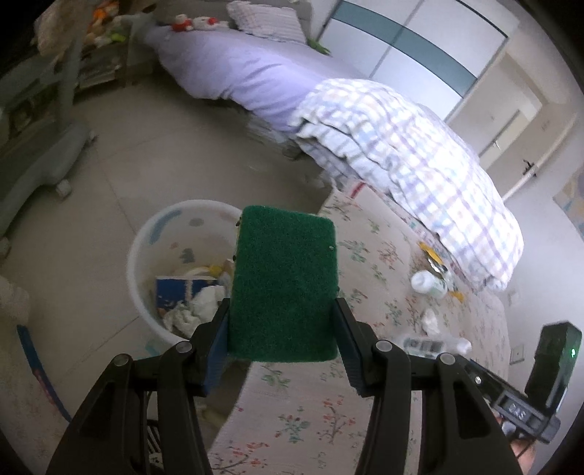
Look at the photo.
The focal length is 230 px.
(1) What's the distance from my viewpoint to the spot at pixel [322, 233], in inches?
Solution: 5.3 in
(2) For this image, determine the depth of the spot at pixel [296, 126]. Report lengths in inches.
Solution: 20.0 in
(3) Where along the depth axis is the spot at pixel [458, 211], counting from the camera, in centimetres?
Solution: 38.5 cm
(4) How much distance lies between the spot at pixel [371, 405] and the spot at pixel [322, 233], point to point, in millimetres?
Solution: 234 mm
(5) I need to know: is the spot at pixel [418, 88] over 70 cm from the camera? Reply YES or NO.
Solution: YES
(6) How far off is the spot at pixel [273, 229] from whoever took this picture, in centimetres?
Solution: 12.9 cm
